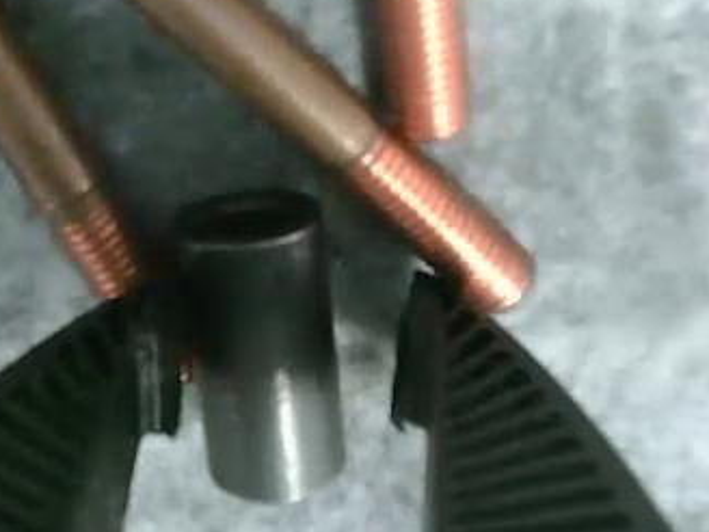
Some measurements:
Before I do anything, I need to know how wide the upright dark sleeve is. Somewhere near 1.6 cm.
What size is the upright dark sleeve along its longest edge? I make the upright dark sleeve about 3.7 cm.
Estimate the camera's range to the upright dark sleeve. 10.9 cm.
